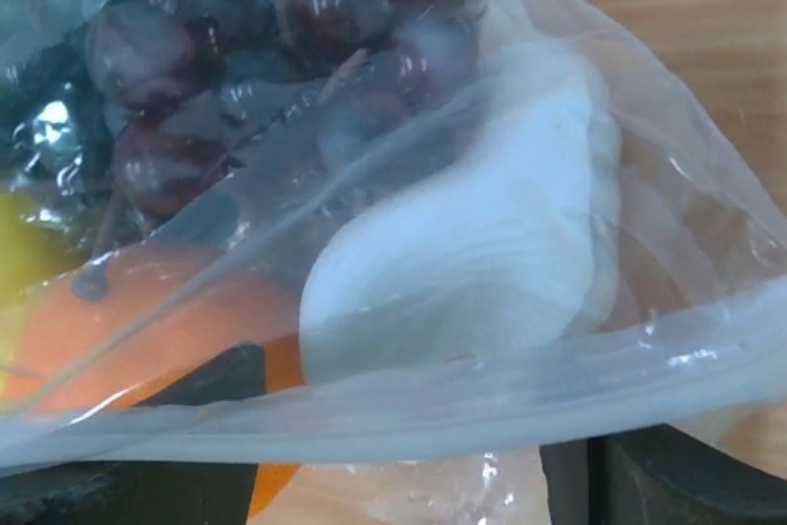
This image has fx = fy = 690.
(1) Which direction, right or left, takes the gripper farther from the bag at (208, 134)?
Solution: Right.
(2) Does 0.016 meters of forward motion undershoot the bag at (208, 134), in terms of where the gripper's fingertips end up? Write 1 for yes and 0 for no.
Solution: 1
